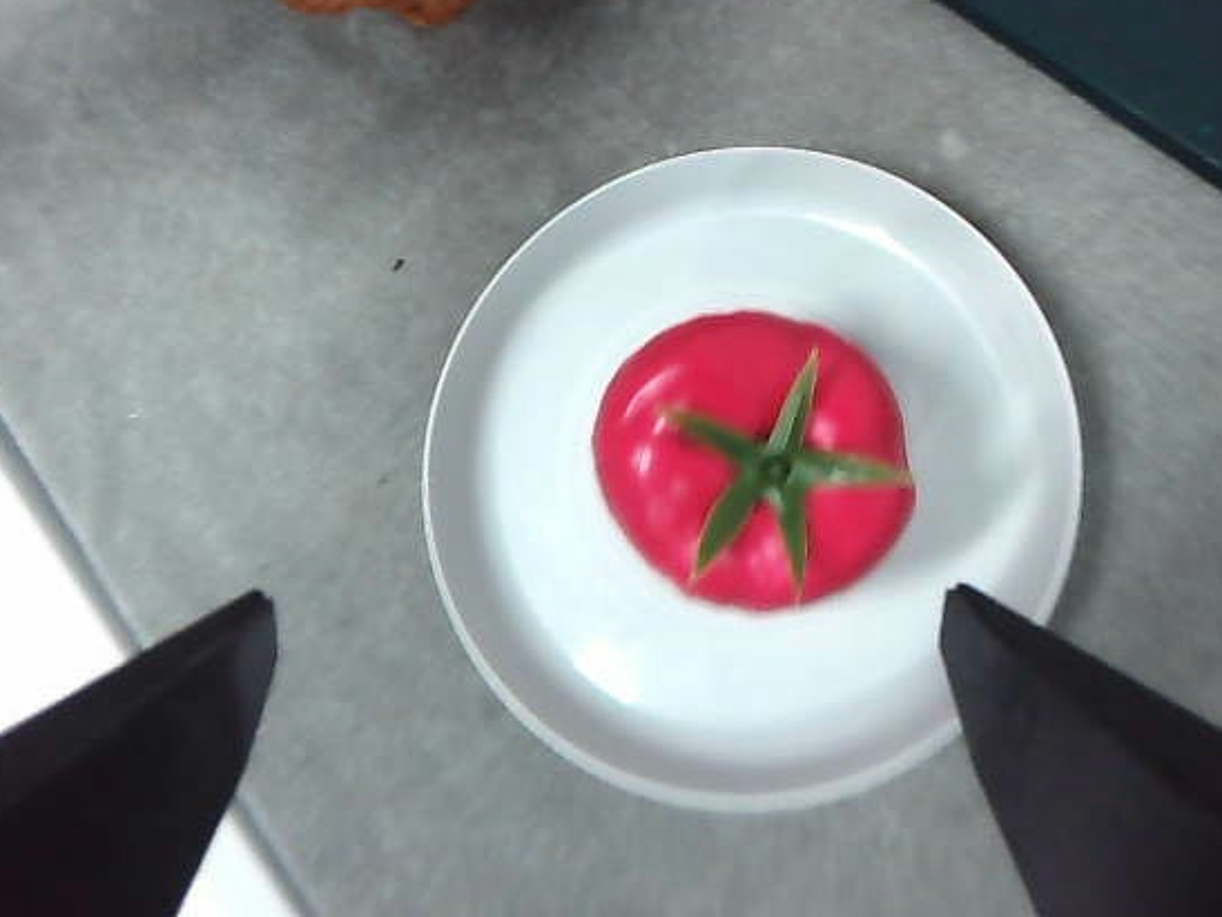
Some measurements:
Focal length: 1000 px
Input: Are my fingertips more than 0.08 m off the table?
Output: yes
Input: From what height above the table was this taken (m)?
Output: 0.294
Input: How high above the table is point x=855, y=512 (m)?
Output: 0.052
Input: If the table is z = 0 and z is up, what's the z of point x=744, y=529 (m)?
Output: 0.055
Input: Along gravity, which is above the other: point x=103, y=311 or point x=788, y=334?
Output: point x=788, y=334
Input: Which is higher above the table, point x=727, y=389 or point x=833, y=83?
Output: point x=727, y=389
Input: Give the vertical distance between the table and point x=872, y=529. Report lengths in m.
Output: 0.049
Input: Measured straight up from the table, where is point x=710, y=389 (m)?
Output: 0.063
